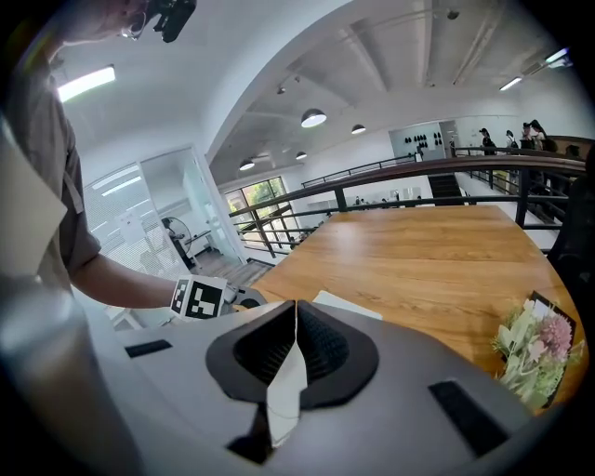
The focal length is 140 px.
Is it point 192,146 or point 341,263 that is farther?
point 192,146

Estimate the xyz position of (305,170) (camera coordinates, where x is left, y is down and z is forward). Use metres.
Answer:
(-0.367, -3.129, 6.463)

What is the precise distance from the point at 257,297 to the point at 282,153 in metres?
5.65

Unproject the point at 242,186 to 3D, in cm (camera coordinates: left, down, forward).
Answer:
(205.6, -179.8, 484.8)

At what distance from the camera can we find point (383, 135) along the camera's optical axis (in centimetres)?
404.5

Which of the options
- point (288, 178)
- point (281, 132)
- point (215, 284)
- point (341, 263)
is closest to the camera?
point (215, 284)

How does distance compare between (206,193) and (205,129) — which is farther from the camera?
(206,193)

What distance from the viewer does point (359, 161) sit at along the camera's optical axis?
16.501 feet

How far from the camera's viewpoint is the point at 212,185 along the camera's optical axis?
2020mm

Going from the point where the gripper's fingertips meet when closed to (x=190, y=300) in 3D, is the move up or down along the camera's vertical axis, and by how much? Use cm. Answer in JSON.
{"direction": "down", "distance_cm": 3.7}

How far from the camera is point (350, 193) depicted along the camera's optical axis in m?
5.83

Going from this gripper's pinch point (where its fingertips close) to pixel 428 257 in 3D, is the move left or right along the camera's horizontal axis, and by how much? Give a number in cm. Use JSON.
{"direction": "right", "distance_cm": 40.1}

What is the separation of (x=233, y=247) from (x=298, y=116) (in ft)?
13.77

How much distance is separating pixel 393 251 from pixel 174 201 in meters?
4.75

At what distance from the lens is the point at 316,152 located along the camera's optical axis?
18.703ft

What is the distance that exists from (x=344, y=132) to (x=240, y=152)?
3.88m

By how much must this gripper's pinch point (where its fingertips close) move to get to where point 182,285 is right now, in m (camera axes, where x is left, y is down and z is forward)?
(0.164, 0.023, 0.062)

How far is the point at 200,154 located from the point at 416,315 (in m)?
2.81

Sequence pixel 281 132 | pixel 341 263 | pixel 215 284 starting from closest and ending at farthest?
pixel 215 284 → pixel 341 263 → pixel 281 132

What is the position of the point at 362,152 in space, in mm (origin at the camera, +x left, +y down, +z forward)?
(-2529, -3233, 4797)

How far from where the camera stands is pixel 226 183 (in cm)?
422.6

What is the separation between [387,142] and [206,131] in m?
5.61

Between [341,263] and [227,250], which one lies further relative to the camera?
[227,250]

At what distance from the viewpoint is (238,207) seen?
523.9 centimetres

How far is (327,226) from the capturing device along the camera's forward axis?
0.80 meters

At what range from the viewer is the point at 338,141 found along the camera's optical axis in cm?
490.4

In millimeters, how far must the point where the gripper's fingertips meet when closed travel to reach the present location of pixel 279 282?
403
